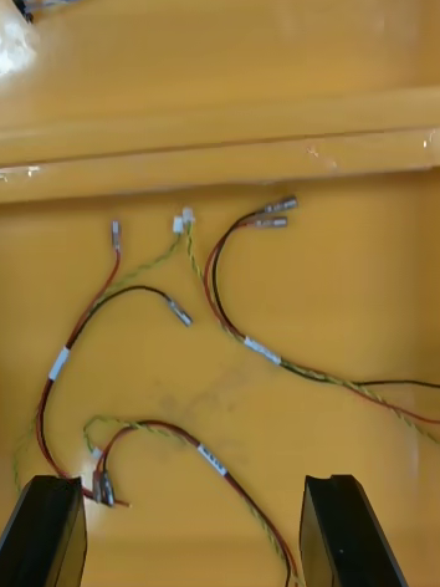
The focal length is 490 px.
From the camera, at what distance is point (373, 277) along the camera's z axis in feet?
0.90

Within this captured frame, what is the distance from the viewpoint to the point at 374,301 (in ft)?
0.91

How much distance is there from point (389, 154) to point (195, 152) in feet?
0.25

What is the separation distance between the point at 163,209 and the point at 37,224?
0.237ft

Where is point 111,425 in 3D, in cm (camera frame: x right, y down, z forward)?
(-6.7, 8.0, 30.4)

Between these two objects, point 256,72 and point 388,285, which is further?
point 388,285

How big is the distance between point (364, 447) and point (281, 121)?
20.4 cm

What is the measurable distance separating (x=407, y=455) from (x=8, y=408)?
0.799 ft

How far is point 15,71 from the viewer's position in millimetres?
245

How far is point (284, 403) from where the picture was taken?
297 mm

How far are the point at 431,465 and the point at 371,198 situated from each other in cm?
16.5

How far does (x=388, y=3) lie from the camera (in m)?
0.23

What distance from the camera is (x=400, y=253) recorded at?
0.883 ft

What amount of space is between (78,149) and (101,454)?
19.6cm

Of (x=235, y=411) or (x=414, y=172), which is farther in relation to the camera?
(x=235, y=411)

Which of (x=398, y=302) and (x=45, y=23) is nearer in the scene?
(x=45, y=23)

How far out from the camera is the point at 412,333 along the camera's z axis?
28.2 centimetres

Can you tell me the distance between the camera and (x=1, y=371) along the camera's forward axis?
0.975 feet

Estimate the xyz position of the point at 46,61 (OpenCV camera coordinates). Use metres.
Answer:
(-0.091, -0.122, 0.243)

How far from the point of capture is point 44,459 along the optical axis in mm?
314

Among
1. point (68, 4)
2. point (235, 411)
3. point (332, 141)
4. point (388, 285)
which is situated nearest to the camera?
point (332, 141)

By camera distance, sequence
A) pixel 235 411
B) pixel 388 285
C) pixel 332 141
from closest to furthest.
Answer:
pixel 332 141 → pixel 388 285 → pixel 235 411

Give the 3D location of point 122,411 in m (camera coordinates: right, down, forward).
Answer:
(-0.059, 0.071, 0.301)
